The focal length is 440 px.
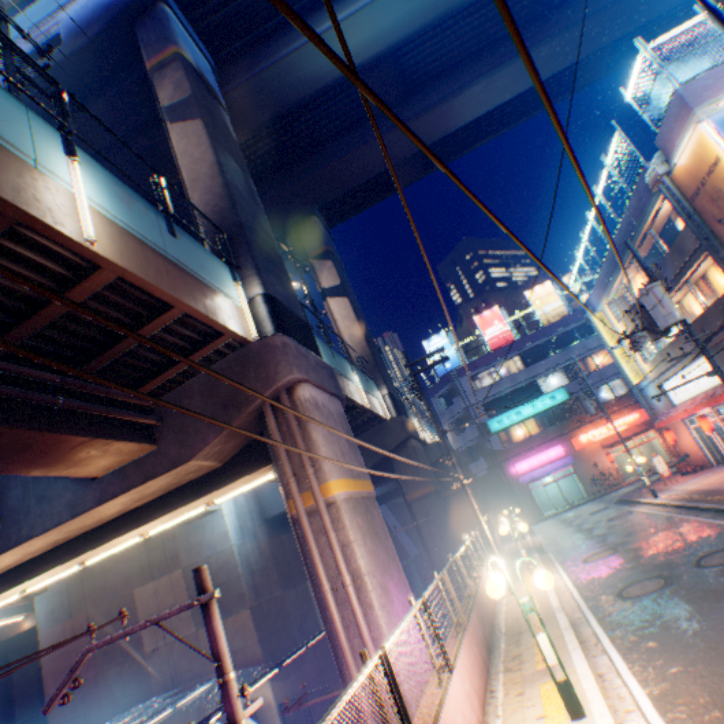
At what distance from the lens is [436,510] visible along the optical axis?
23.0 metres

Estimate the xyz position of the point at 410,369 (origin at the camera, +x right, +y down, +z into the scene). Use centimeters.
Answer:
(206, 37, 1805)

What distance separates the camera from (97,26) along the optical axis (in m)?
17.9

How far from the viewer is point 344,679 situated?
33.4 ft

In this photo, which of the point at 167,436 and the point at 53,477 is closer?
the point at 167,436

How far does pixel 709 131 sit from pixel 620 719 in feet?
53.8

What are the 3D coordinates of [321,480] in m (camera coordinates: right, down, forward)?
(-0.97, 2.97, 10.81)

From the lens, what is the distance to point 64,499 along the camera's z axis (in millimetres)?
12451

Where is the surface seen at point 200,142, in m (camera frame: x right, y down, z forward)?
(-5.36, -7.28, 15.45)

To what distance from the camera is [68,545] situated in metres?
13.8

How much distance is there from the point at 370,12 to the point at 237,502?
24.4m

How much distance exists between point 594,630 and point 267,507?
19.6 meters

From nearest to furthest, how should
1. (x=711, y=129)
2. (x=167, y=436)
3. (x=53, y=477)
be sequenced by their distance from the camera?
(x=167, y=436)
(x=53, y=477)
(x=711, y=129)

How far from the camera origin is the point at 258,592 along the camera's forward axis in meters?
21.5

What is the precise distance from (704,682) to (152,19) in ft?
81.6

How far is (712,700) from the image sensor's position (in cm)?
530

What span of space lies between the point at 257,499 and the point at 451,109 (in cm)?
2571

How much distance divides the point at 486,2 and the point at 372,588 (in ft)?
92.8

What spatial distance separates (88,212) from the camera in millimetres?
7793

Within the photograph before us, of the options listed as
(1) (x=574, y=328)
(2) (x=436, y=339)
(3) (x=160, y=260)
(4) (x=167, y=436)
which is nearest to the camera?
(3) (x=160, y=260)

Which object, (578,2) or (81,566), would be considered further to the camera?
(578,2)

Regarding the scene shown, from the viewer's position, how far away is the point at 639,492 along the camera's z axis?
2558cm

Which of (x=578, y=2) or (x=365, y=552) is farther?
(x=578, y=2)
